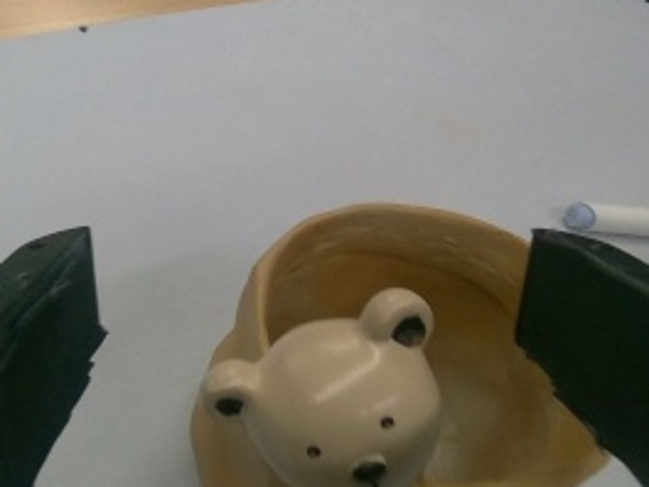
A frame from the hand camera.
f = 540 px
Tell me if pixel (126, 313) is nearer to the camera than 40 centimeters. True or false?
true
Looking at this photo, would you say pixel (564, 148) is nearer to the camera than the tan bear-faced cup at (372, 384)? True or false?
false
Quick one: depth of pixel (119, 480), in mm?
147 millimeters
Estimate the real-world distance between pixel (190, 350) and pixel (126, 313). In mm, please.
27 millimeters
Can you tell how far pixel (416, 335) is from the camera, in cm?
7.8 centimeters
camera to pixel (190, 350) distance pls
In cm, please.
17.7 centimeters
